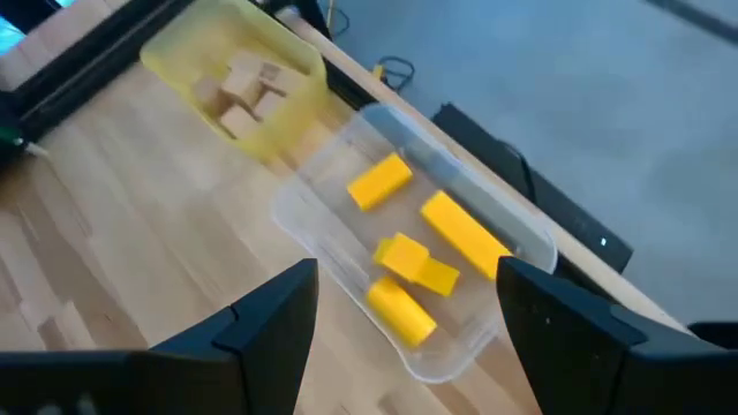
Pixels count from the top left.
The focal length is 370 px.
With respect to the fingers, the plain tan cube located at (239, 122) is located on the left.
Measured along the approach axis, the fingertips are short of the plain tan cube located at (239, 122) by 33.4 centimetres.
